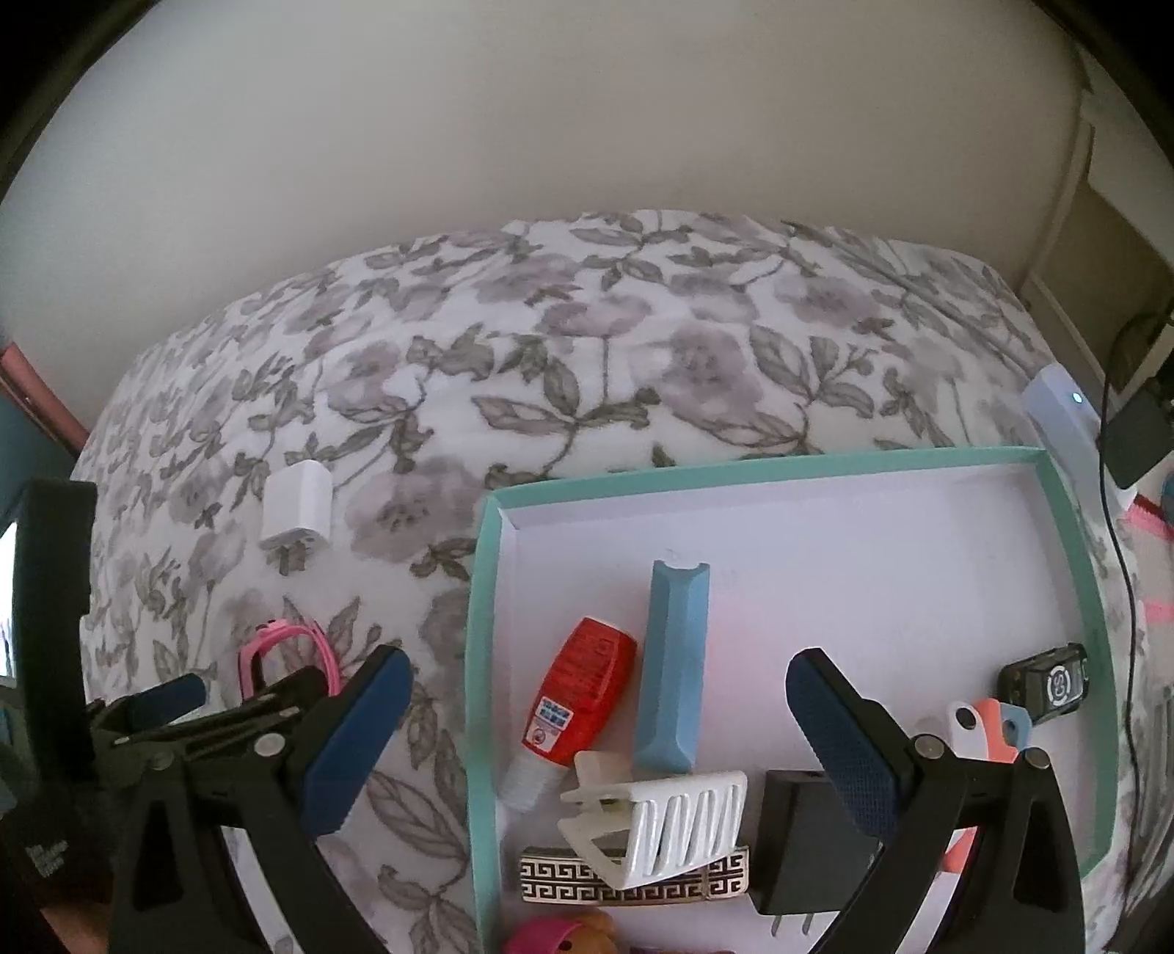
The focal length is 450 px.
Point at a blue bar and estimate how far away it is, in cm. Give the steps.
Location: (672, 661)
Endpoints: (640, 665), (704, 672)
Span in pixels = √((704 − 640)² + (672 − 665)²) = 64 px
Real span ≈ 1.9 cm
Distance from the camera = focal length × real span / span in pixels = 450 × 1.9 / 64 = 13.4 cm
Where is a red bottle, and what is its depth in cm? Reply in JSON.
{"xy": [580, 698], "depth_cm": 14.2}
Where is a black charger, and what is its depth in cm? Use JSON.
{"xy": [789, 845], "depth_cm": 10.3}
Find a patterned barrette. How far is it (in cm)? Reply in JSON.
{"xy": [558, 878], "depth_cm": 11.7}
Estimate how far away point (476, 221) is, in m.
0.367
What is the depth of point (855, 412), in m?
0.207
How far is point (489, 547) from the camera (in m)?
0.169
